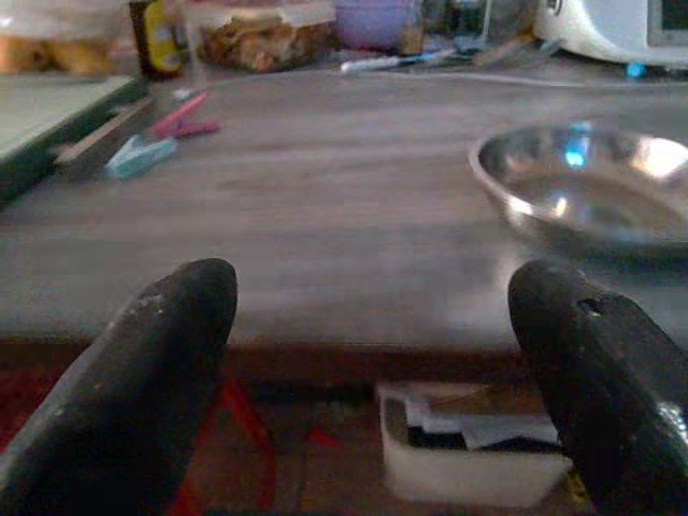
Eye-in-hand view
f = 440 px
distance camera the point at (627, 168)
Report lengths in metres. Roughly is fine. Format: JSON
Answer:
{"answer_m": 0.27}
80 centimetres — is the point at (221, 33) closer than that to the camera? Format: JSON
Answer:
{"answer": true}
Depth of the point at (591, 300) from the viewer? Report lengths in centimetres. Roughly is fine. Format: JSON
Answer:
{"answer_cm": 8}
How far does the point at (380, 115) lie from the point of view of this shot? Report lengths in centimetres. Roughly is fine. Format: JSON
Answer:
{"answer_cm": 40}
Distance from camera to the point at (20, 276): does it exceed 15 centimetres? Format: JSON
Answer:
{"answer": true}
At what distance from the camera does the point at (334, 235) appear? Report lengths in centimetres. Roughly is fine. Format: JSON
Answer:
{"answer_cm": 24}
